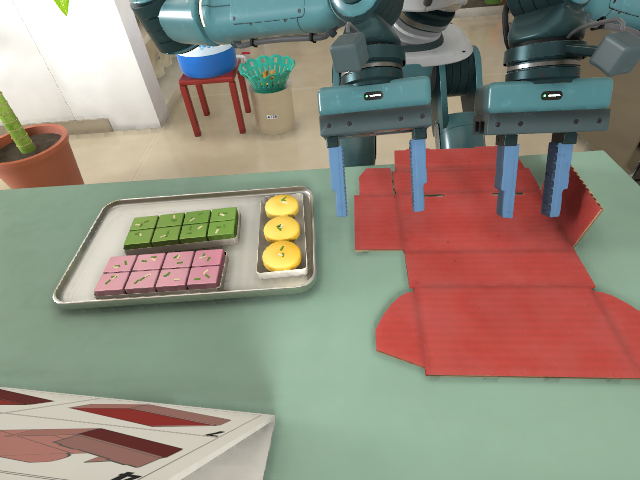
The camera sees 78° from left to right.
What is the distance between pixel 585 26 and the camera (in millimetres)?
328

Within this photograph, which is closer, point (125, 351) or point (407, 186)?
point (125, 351)

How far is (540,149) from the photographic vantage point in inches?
77.84

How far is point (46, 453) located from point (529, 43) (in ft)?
1.474

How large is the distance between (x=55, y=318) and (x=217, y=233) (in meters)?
0.178

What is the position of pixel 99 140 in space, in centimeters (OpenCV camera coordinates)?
(-132.2, -59.6, 237.5)

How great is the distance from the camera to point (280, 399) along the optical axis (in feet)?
1.046

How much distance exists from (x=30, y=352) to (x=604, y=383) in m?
0.495

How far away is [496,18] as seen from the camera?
11.573 feet

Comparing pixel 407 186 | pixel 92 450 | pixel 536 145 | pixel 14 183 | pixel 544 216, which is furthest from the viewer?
pixel 536 145

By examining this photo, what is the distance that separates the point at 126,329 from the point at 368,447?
24.7 cm

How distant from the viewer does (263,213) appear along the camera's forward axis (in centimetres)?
48.4

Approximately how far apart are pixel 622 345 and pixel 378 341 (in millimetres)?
201

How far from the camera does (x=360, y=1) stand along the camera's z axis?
372 mm

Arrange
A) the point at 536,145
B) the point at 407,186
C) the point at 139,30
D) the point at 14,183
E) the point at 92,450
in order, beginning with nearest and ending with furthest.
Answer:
the point at 92,450 < the point at 407,186 < the point at 14,183 < the point at 536,145 < the point at 139,30

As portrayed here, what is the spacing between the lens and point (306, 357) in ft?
1.130

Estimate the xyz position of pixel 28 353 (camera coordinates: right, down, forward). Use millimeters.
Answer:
(-270, 105, 367)

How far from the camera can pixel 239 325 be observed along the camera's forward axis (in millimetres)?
374

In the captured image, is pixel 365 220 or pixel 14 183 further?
pixel 14 183

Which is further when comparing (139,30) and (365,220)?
(139,30)

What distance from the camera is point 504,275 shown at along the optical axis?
1.282 ft

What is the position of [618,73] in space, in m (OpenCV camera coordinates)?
(0.228, -0.127, 0.302)

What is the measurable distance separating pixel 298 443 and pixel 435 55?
86.3cm
